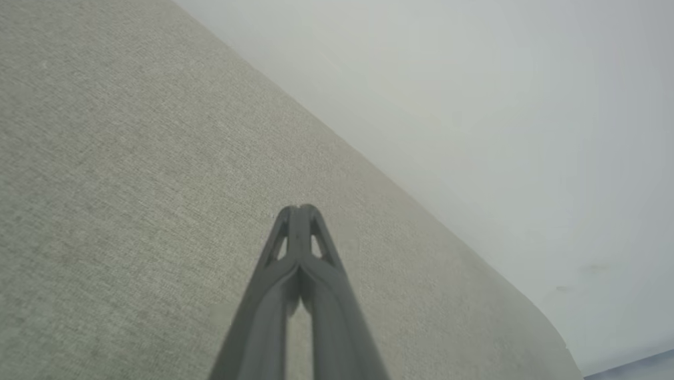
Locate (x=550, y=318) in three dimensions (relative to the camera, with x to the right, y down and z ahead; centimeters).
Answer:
(60.9, 36.8, 95.3)

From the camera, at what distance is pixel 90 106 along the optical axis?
20.1 centimetres

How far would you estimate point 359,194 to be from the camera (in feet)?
1.238

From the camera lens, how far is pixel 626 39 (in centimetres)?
54.7

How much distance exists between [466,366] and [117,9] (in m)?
0.472

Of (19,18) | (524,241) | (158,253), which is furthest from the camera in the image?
(524,241)

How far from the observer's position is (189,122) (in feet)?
0.835

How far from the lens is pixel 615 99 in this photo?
60.2 cm

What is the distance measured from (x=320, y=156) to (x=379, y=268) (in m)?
0.141

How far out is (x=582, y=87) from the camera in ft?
1.945

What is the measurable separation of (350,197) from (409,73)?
34.3 cm

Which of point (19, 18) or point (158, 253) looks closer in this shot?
point (158, 253)

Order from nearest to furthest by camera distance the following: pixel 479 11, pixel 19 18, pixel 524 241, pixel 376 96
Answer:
pixel 19 18 → pixel 479 11 → pixel 376 96 → pixel 524 241

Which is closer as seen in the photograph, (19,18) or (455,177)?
(19,18)

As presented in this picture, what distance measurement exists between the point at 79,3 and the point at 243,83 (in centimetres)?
15.9

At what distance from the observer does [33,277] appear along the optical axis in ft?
0.435

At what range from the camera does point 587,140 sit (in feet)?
2.124

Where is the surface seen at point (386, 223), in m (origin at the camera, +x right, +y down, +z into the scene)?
(0.055, 0.038, 0.377)

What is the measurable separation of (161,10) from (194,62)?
0.094 metres

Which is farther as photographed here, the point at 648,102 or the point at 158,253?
the point at 648,102

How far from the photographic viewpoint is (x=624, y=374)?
1.061 m

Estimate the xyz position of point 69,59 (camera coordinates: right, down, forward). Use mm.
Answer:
(-187, -91, 211)

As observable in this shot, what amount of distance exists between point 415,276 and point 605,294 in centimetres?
85.2
